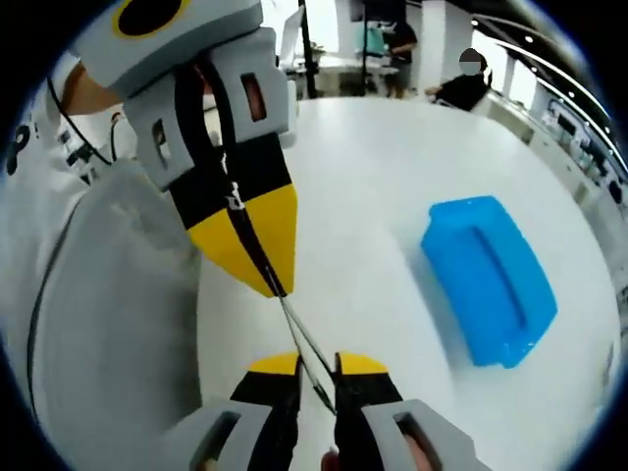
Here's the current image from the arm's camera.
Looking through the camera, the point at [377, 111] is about 18.0 inches away.
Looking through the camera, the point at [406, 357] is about 6.1 inches away.
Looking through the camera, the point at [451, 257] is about 6.4 inches away.
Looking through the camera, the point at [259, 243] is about 3.5 inches away.
